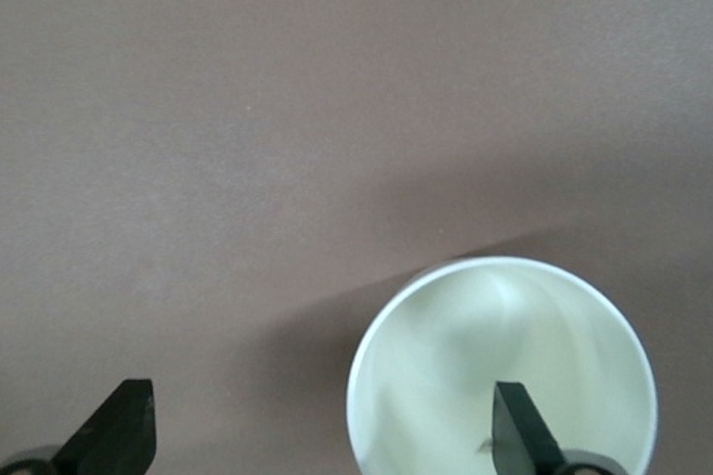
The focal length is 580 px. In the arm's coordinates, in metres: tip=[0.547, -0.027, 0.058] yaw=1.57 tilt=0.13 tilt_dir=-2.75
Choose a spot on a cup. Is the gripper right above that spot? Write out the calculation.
Cup: pixel (471, 324)
Going straight down, the gripper lands at: (342, 357)
Gap right in the image ≈ 0.051 m
Gap up in the image ≈ 0.013 m
Image right, in the arm's axes = (cos(yaw), sin(yaw)) = (cos(1.57), sin(1.57)) = (0.001, 1.000)
Image up, in the arm's axes = (-sin(yaw), cos(yaw)) = (-1.000, 0.001)
Move = gap right × image right + gap up × image up = 0.051 × (0.001, 1.000) + 0.013 × (-1.000, 0.001) = (-0.013, 0.051) m
New position = tip + move = (0.547, -0.027) + (-0.013, 0.051) = (0.534, 0.024) m
Length of the move = √((-0.013)² + 0.051²) = 0.053 m
Lined up (within 0.02 m)? 0.053 ≥ 0.02, so no
